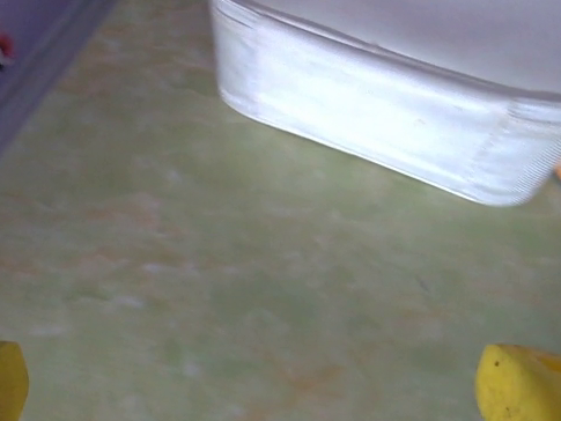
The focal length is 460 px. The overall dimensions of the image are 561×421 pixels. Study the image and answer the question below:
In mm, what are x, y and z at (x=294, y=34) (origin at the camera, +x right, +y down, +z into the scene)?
(8, -107, 274)

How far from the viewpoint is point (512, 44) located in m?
0.27

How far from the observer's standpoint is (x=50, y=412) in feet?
0.77

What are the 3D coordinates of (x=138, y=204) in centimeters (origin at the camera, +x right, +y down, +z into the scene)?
(-9.8, -0.4, 30.6)

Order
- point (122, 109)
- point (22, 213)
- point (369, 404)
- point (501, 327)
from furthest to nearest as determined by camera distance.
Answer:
point (122, 109) → point (22, 213) → point (501, 327) → point (369, 404)

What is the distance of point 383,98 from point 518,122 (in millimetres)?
74

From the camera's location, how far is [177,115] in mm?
351

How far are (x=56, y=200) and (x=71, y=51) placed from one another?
0.588 ft

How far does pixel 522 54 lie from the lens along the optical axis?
0.862 ft

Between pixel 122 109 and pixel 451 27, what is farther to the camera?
pixel 122 109

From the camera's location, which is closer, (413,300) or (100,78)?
(413,300)

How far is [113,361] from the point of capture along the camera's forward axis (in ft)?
0.82

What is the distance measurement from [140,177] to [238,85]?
9.8cm

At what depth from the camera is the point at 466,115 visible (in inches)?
10.38

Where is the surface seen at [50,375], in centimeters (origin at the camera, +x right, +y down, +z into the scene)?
(-12.8, 9.1, 24.4)

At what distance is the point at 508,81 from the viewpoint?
253 mm

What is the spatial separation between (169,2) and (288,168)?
229mm

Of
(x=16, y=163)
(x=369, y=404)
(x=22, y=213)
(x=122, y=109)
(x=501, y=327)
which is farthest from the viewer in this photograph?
(x=122, y=109)

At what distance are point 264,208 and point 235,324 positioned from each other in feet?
0.27

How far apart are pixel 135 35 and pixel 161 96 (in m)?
0.09

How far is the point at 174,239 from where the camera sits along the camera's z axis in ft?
0.96

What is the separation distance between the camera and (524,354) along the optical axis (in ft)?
0.28

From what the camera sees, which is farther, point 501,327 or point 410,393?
point 501,327
